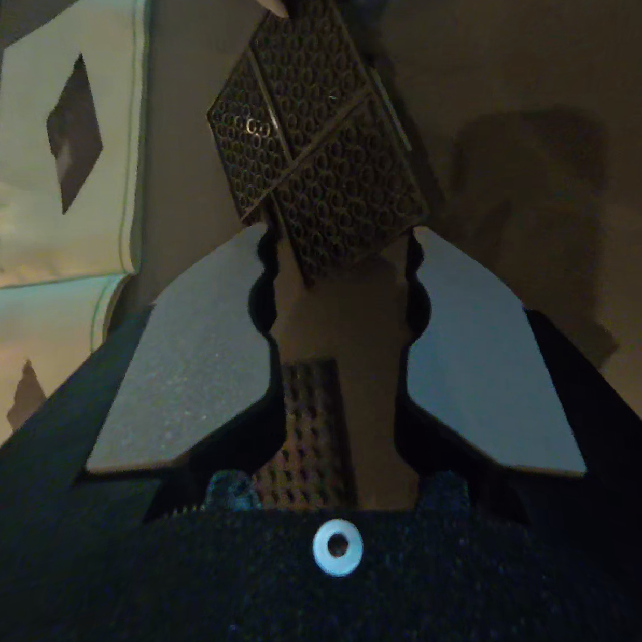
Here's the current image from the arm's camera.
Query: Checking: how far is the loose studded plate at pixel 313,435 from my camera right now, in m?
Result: I'd say 0.183 m.
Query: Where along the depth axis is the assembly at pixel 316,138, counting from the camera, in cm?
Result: Somewhere near 14.6 cm.
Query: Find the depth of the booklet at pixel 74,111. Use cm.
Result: Looks like 27.5 cm.
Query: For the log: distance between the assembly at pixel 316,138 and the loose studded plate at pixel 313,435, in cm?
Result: Estimated: 11.9 cm.
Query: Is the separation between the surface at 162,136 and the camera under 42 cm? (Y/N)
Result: Y.
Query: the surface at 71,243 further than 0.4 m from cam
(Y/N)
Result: N.
